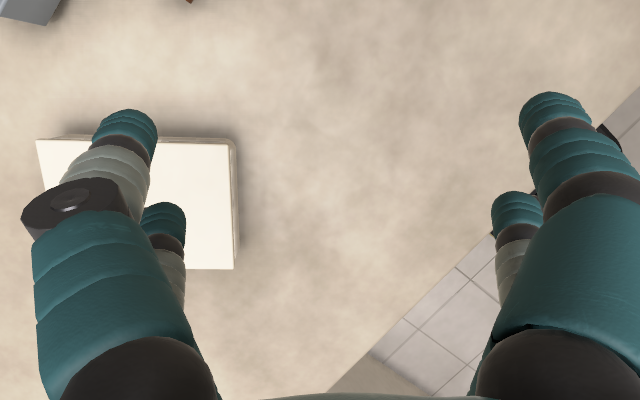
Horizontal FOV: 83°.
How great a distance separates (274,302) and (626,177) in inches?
14.52

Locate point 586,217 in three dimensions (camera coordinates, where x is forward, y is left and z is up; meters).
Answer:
(0.061, -0.045, -0.003)

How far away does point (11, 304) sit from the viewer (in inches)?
15.34

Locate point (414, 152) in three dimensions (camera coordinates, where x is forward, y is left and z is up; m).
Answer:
(0.355, -0.093, 0.047)

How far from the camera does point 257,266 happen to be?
387 millimetres

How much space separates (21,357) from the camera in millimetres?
411

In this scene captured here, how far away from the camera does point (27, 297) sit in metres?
0.388

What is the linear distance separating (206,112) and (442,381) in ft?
5.521

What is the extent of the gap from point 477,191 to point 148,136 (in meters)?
0.337

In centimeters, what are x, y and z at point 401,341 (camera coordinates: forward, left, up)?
(153.2, -34.6, -60.0)

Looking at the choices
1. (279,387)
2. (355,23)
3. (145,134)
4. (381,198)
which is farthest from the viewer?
(279,387)

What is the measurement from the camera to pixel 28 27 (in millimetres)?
309

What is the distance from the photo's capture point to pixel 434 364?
157.7 cm

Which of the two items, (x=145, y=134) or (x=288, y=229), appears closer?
(x=145, y=134)

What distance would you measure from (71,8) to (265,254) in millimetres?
278

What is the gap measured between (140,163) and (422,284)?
362mm

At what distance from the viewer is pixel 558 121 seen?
9.3 centimetres

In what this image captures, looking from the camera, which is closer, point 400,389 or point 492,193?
point 492,193

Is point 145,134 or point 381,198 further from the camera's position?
point 381,198

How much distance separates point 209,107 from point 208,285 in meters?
0.188

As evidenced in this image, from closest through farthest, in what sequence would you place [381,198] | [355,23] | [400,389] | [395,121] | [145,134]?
1. [145,134]
2. [355,23]
3. [395,121]
4. [381,198]
5. [400,389]

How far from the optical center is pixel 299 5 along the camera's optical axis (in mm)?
311

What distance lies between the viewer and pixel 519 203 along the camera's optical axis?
125 mm
